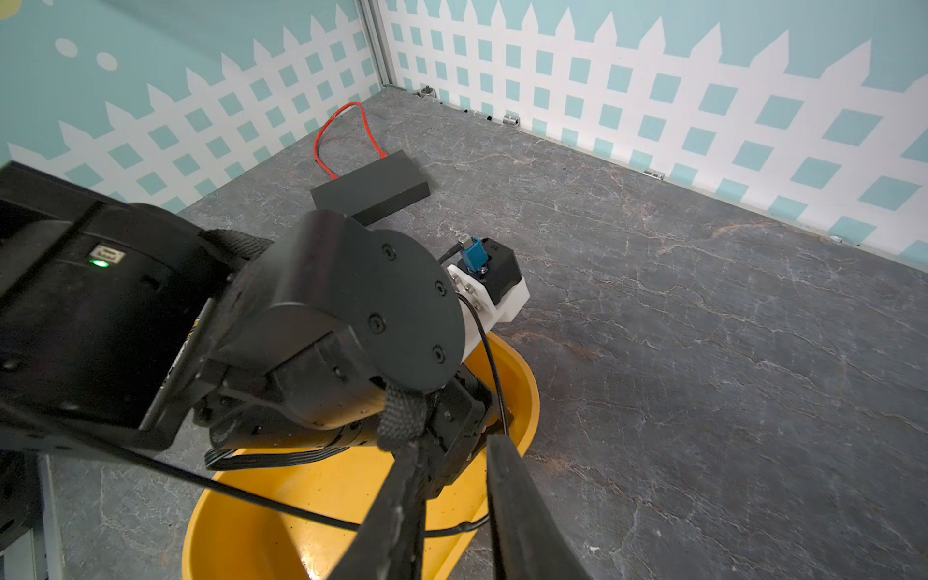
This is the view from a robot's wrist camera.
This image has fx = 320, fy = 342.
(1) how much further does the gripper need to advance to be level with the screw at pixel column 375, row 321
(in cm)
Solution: 2.6 centimetres
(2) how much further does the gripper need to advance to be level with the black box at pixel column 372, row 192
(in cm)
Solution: 42.2 centimetres
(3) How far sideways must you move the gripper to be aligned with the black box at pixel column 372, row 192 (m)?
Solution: 0.129 metres to the left
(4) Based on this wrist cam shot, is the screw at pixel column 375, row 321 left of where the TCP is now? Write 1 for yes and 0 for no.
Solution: 1
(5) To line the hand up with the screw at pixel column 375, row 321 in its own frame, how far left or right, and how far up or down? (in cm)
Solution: 2.7 centimetres to the left, then 3.0 centimetres up
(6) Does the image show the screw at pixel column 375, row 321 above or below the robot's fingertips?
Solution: above
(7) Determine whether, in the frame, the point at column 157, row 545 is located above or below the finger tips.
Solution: below
